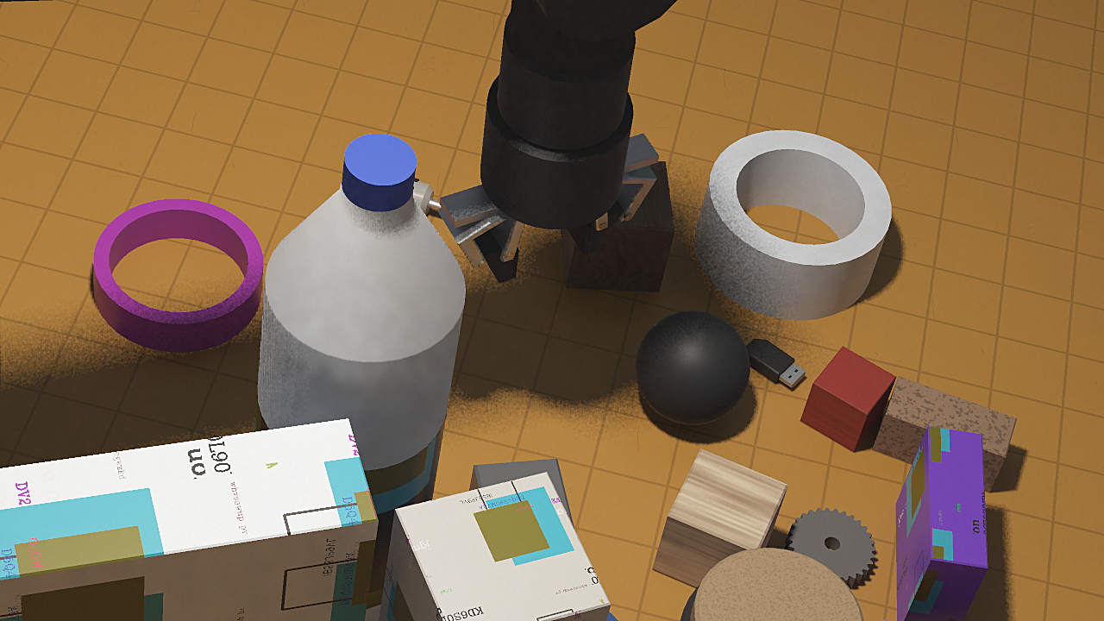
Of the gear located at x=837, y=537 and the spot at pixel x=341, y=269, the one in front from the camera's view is the spot at pixel x=341, y=269.
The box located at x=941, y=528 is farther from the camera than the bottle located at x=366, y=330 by 19 cm.
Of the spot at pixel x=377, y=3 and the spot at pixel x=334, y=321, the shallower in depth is the spot at pixel x=334, y=321.
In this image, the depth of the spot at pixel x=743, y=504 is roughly 123 cm.
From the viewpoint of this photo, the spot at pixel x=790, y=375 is 135 cm away.
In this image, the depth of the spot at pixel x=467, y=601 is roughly 100 cm.
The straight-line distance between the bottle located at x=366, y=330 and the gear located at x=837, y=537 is 36 cm.
